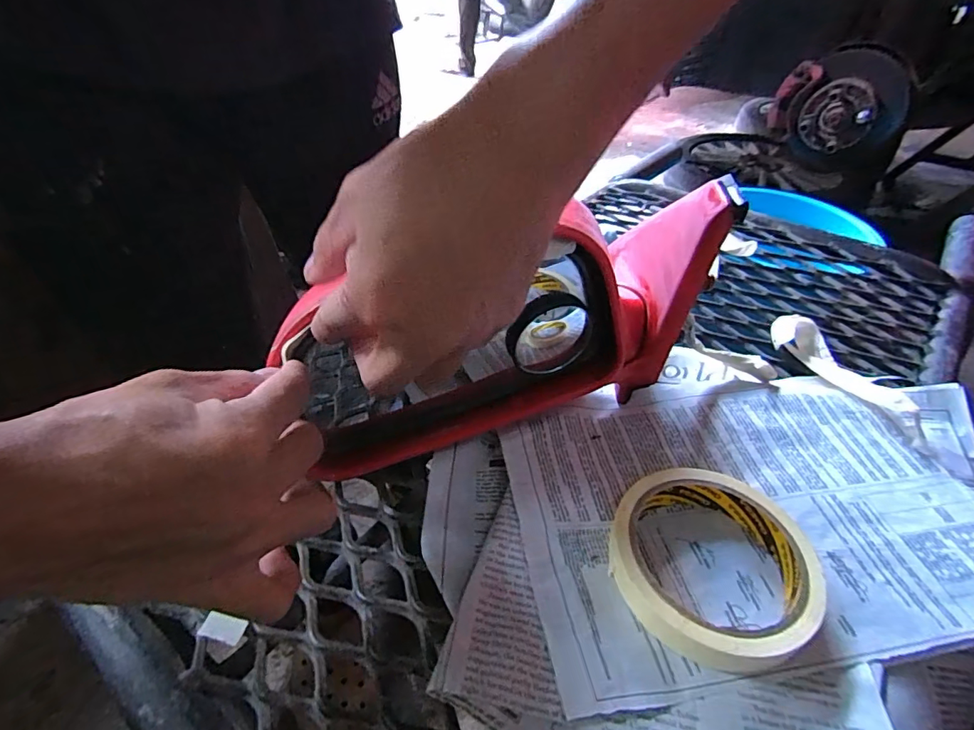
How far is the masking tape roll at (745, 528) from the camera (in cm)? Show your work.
Opposite edges: (608, 570), (823, 571)
True size ≈ 10.7 cm
Size in the image = √((823 − 608)² + (571 − 570)²) = 215 px
Focal length ≈ 500 px
Distance = focal length × true size / size in the image = 500 × 10.7 / 215 = 24.9 cm
